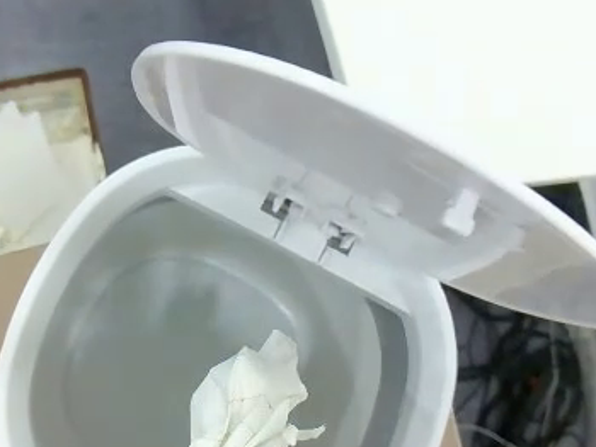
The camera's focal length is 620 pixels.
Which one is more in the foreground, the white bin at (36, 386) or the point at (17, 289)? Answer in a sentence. Comparing the white bin at (36, 386) and the point at (17, 289), the smaller distance from the camera belongs to the white bin at (36, 386).
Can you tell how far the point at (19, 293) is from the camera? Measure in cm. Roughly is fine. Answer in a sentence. From the viewpoint of this photo, the point at (19, 293) is 28 centimeters away.
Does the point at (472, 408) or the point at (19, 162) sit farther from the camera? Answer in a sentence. Measured from the camera, the farther of the point at (472, 408) and the point at (19, 162) is the point at (472, 408).
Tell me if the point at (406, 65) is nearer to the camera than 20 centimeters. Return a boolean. false
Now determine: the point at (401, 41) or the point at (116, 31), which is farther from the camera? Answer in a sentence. From the camera's viewpoint, the farther of the point at (401, 41) and the point at (116, 31) is the point at (116, 31).
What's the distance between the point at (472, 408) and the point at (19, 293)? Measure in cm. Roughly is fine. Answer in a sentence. Measured in 3D, the distance from the point at (472, 408) to the point at (19, 293) is 117 centimeters.
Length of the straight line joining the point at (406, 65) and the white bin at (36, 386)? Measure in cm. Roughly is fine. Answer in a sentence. In the real scene, the point at (406, 65) and the white bin at (36, 386) are separated by 31 centimeters, point to point.
